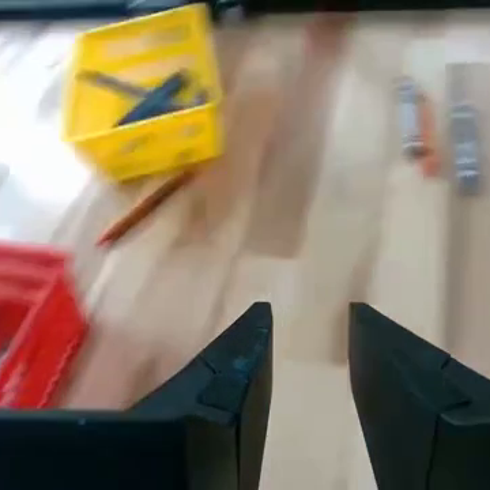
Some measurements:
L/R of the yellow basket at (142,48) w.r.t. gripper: left
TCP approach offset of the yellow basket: 34.1 cm
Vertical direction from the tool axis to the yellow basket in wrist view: up
